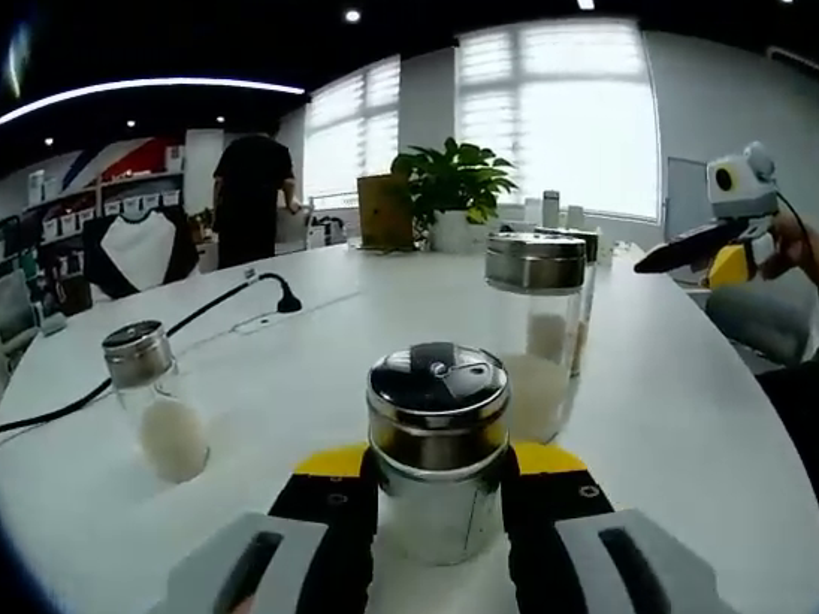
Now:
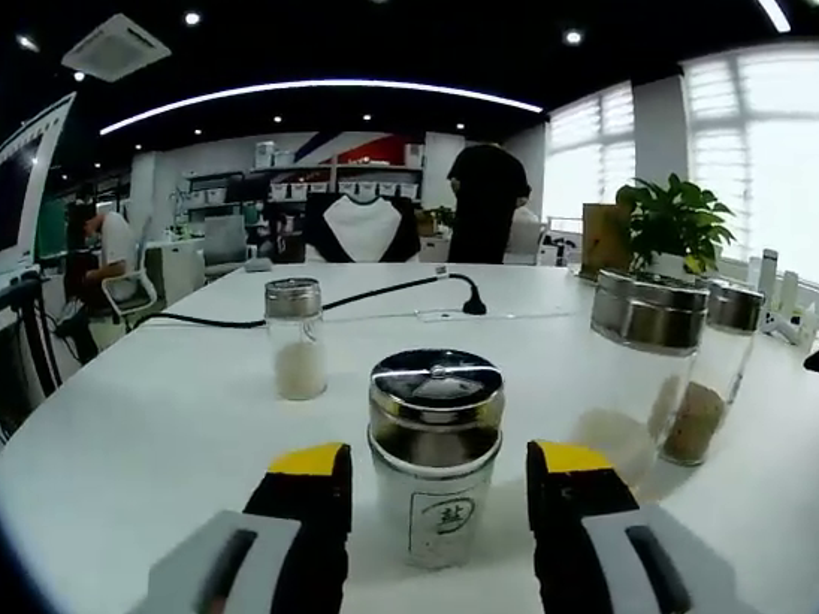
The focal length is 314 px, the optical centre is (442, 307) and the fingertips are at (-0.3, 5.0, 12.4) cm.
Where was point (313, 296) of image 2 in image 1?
[161, 343]
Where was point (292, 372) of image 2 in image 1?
[169, 444]
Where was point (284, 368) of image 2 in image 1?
[156, 441]
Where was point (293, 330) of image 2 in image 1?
[146, 393]
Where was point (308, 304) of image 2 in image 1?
[160, 354]
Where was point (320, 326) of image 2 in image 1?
[176, 378]
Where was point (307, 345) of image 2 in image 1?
[171, 405]
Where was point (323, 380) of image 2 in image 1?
[204, 442]
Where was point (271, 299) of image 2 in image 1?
[115, 363]
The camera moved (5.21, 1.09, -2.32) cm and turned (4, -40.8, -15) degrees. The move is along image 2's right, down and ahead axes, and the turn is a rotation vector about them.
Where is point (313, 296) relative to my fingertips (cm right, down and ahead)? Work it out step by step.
Same point in image 1: (161, 343)
Lens distortion: too large to triangulate
Depth by eye: about 21.0 cm
Right of the camera: about -9.2 cm
Down from the camera: about -0.8 cm
From the fingertips = (right, down, depth) - fingertips = (-9.2, -0.8, 21.0) - (-0.3, 5.0, 12.4) = (-8.9, -5.8, 8.6) cm
Would closing now pinch that exact spot? no
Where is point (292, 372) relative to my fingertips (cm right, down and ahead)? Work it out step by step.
Same point in image 1: (169, 444)
Lens distortion: too large to triangulate
Depth by eye: about 21.2 cm
Right of the camera: about -11.2 cm
Down from the camera: about 4.9 cm
From the fingertips = (right, down, depth) - fingertips = (-11.2, 4.9, 21.2) - (-0.3, 5.0, 12.4) = (-10.9, -0.1, 8.8) cm
Would closing now pinch that exact spot? no
